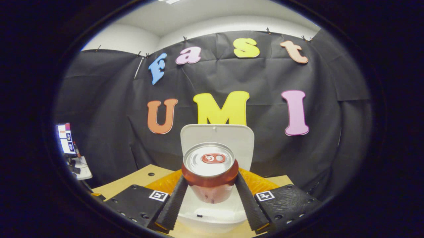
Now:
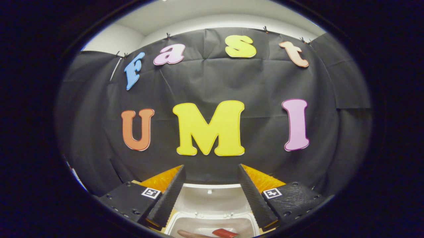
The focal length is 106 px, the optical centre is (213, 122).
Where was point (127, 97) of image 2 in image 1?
[152, 90]
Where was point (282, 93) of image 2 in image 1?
[282, 85]
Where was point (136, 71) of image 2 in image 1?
[161, 69]
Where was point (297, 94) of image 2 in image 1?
[296, 86]
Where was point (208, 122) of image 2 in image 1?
[220, 108]
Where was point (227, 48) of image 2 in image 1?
[235, 50]
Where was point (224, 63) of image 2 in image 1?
[233, 62]
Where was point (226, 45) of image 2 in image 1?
[234, 48]
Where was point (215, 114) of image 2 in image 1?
[226, 102]
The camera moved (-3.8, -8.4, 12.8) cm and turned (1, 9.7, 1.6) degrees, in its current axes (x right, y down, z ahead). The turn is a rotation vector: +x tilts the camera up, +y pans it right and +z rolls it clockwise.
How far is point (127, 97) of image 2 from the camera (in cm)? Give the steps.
In image 1: (152, 90)
Lens distortion: too large to triangulate
Estimated depth ≈ 54.8 cm
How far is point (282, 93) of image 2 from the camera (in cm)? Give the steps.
In image 1: (282, 85)
Lens distortion: too large to triangulate
Estimated depth ≈ 44.4 cm
